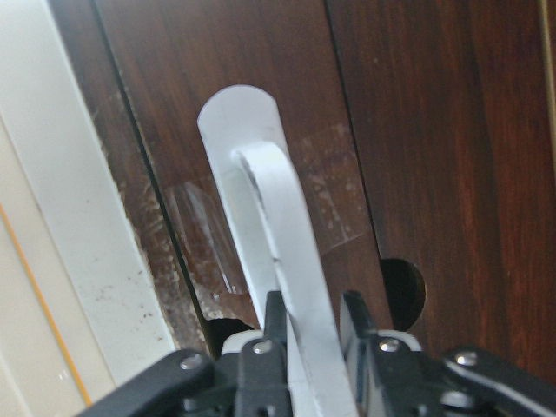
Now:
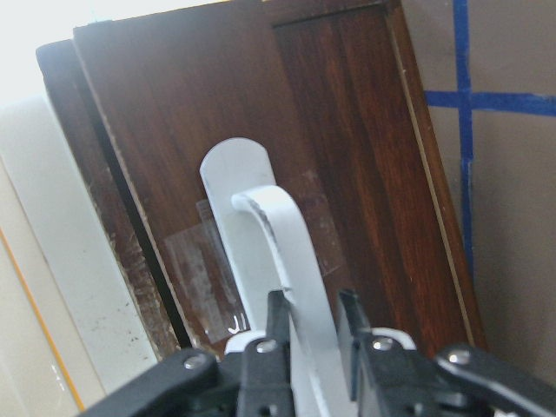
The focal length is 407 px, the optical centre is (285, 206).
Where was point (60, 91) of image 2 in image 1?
out of view
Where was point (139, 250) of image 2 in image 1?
[156, 207]
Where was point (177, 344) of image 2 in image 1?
[198, 327]
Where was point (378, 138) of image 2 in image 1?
[493, 79]
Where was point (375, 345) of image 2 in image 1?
on the gripper
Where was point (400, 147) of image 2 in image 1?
[522, 94]
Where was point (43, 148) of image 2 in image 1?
[36, 58]
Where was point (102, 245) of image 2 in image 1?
[109, 196]
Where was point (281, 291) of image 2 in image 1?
moved
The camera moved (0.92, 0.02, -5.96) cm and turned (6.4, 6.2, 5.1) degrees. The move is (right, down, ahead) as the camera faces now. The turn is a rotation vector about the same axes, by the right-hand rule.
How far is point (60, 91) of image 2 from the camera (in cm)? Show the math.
In image 1: out of view, so can't triangulate
Depth ≈ 19.9 cm
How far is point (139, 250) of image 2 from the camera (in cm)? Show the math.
In image 1: (156, 207)
Lens distortion: small
With the camera's turn undone = (156, 207) rotated by (-6.4, -6.2, -5.1) degrees = (107, 268)
Shift in x = 107 - 139 = -32 px
Pixels from centre = 107 - 285 = -178 px
Depth = (focal length * move right - pixels from centre * move ahead) / shift = (407 * 0.92 - (-178) * (-5.96)) / (-32) = (374.44 - 1060.88) / (-32) = -686.44 / (-32) = 21.5 cm
